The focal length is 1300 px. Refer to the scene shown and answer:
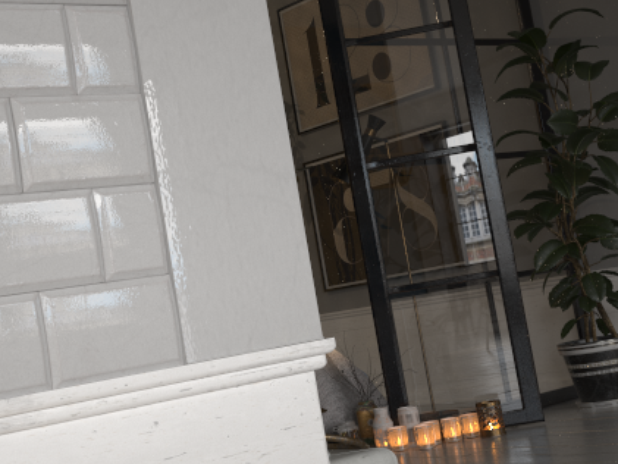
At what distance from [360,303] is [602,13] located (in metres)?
2.41

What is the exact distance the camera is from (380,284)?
18.6 ft

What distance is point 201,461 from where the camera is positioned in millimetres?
1696

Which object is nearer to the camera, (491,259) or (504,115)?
(491,259)

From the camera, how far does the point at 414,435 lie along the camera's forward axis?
548 cm

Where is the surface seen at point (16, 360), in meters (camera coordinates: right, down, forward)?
(-0.34, 0.15, 1.52)

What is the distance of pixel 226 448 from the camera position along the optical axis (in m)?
1.72

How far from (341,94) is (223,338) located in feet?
13.4

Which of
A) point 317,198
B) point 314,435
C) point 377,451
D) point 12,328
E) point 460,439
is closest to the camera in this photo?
point 12,328

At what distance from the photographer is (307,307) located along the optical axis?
1813 mm

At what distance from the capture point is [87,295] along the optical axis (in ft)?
5.24

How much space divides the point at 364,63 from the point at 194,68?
13.2 ft

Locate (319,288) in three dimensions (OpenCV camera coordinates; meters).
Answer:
(0.06, 0.35, 8.13)

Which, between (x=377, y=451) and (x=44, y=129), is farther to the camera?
(x=377, y=451)

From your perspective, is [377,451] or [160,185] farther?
[377,451]

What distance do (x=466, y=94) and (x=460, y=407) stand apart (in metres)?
1.35

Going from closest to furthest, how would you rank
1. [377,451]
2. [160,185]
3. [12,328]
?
[12,328] → [160,185] → [377,451]

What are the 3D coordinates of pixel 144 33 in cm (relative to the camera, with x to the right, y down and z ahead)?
(-22, -26, 171)

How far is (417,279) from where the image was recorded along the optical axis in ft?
18.6

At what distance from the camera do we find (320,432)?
5.99 feet

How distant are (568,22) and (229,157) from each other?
4.98 metres

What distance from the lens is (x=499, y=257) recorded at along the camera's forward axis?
562 centimetres

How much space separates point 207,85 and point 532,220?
4.34 m
